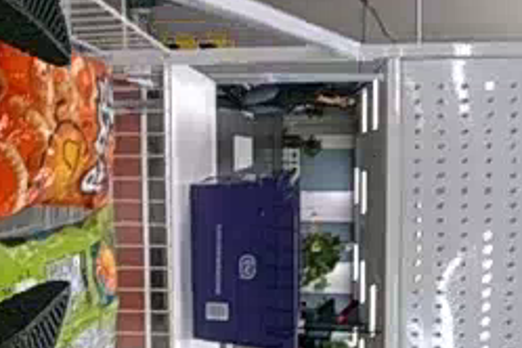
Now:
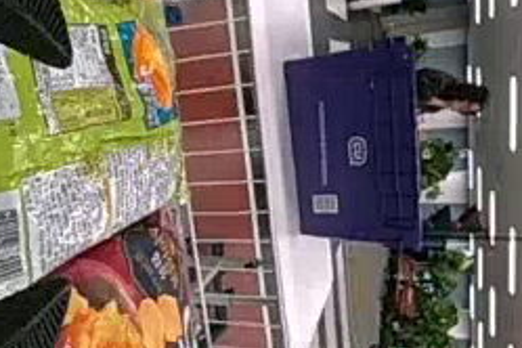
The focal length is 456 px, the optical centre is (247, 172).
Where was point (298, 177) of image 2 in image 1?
[195, 283]
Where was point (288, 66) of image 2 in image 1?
[194, 187]
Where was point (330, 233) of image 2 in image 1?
[219, 338]
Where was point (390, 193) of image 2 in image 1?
[273, 305]
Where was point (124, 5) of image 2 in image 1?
[93, 226]
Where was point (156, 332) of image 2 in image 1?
out of view
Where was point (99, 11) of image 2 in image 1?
[81, 240]
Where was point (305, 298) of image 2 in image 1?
out of view
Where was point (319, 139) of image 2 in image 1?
[216, 253]
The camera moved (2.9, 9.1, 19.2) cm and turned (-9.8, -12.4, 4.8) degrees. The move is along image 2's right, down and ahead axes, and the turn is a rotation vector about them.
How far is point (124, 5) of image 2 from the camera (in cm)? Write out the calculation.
Same point in image 1: (93, 226)
Lens distortion: small
With the camera's turn undone = (93, 226) rotated by (9.8, 12.4, -4.8) degrees = (199, 155)
Parallax in y = 155 − 5 = 150 px
Pixels from centre = 155 − 172 = -17 px
Depth = (focal length × move down − pixels from centre × move ahead) ÷ parallax = (456 × 9.1 − (-17) × 19.2) ÷ 150 = (4149.6 − (-326.4)) ÷ 150 = 4476 ÷ 150 = 29.8 cm
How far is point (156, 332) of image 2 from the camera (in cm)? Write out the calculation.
Same point in image 1: out of view, so can't triangulate
Estimated depth ≈ 28.7 cm
